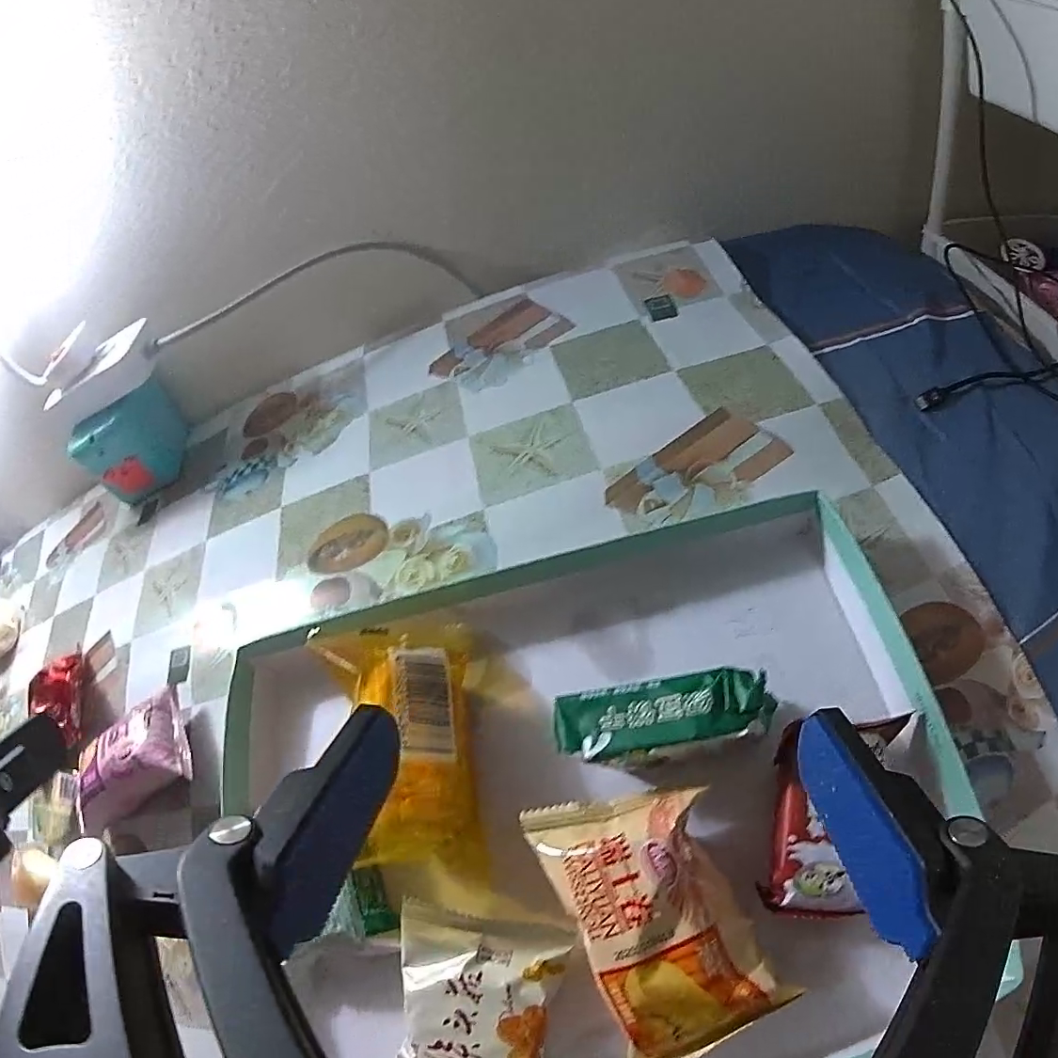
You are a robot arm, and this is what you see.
Query: Measure the straight-line distance from the orange-and-cream packet at pixel (669, 915) to the green packet at pixel (659, 718).
Result: about 6.6 centimeters
Query: How far is the long yellow packet at pixel (424, 765) from the red wrapper at pixel (800, 868)?
Result: about 13.5 centimeters
Query: Whats the length of the green packet at pixel (659, 718)
Result: about 7.4 centimeters
